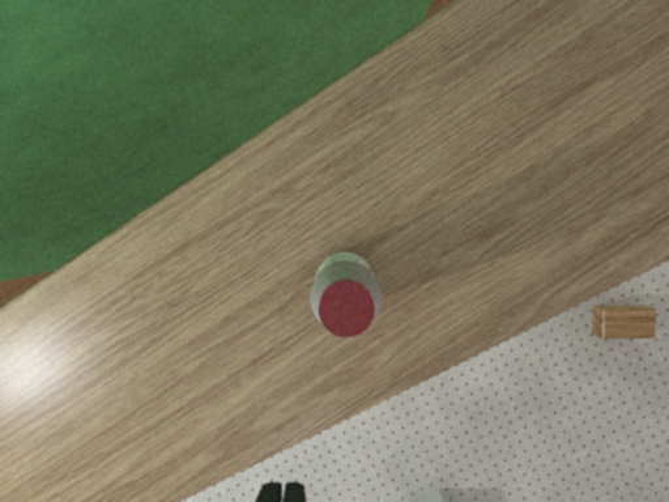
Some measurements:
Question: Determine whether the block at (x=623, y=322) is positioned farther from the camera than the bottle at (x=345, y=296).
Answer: yes

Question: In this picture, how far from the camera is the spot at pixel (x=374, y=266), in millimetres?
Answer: 435 mm

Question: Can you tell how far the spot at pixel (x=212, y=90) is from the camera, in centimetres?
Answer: 86.0 cm

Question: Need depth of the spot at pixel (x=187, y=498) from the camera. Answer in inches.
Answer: 17.7 in

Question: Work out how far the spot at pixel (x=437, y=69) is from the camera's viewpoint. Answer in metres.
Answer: 0.425 m

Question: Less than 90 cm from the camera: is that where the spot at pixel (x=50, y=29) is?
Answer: yes

